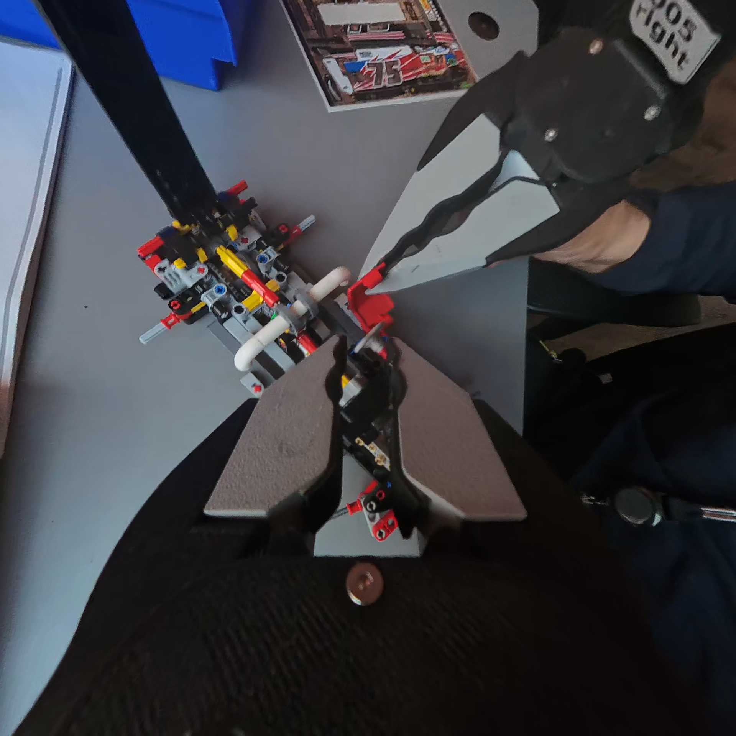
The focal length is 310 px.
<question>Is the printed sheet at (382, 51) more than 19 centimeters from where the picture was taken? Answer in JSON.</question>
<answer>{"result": true}</answer>
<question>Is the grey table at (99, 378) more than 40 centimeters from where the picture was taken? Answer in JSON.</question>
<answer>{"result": false}</answer>
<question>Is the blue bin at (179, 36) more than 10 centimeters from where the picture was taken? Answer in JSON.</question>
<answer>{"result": true}</answer>
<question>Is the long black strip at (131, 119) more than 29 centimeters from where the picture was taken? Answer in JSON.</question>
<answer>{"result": false}</answer>
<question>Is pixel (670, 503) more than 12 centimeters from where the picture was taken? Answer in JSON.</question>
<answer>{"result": true}</answer>
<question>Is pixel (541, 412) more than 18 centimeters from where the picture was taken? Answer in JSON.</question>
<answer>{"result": true}</answer>
